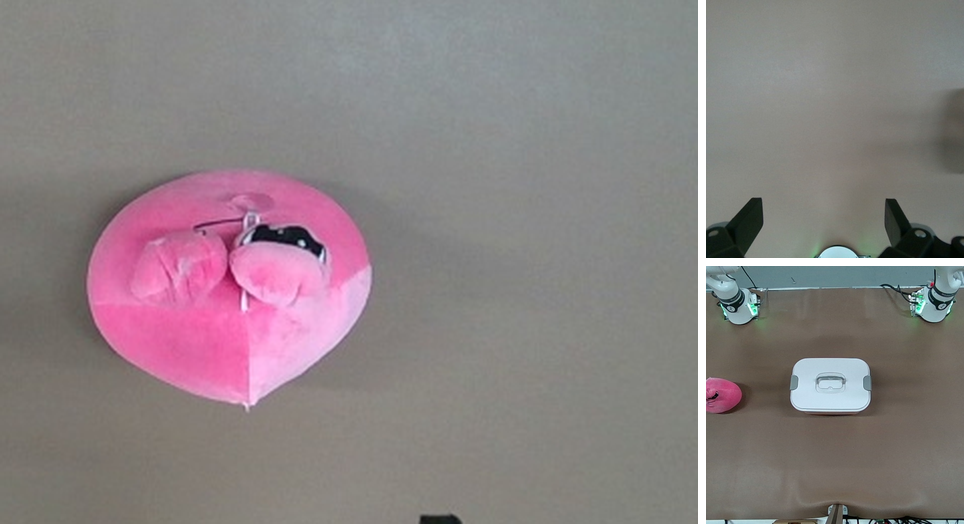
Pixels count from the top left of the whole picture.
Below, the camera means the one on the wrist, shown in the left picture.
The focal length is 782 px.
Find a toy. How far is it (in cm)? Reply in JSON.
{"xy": [231, 283], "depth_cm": 44.2}
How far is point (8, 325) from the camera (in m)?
0.614
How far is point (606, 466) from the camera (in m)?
0.620
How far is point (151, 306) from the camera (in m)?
0.452
